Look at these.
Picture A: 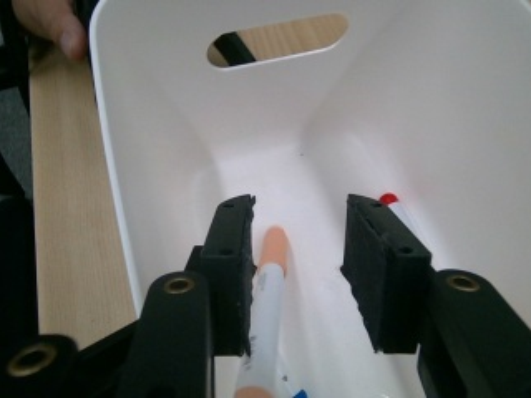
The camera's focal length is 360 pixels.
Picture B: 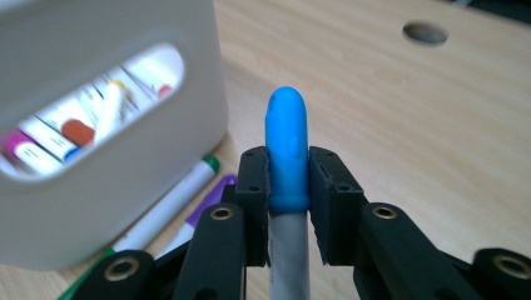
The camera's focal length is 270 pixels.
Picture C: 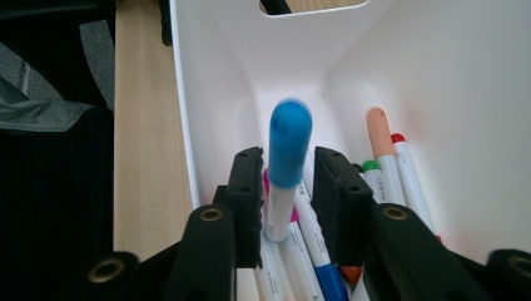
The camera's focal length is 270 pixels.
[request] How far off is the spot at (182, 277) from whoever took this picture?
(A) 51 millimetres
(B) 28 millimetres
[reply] (A) 51 millimetres
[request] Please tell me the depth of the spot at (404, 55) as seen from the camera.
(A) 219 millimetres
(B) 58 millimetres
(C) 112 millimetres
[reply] (A) 219 millimetres
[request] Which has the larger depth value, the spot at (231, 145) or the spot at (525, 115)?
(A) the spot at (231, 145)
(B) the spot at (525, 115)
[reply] (A) the spot at (231, 145)
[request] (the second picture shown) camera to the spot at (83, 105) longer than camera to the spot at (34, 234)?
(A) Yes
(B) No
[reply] (A) Yes
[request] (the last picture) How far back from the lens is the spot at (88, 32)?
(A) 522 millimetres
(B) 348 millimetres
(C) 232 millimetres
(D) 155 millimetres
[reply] (B) 348 millimetres
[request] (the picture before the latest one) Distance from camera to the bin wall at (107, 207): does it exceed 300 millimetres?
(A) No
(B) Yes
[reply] (A) No
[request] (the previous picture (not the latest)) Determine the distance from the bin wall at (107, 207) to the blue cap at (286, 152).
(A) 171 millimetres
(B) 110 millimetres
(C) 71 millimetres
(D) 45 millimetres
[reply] (B) 110 millimetres
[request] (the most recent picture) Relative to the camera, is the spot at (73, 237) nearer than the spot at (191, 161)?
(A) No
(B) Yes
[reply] (A) No
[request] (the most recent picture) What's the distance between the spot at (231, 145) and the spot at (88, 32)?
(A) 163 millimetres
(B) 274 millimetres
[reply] (B) 274 millimetres
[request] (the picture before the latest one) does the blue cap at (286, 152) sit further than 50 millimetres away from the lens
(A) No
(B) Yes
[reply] (B) Yes
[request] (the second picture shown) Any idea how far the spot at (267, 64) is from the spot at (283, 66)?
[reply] 17 millimetres
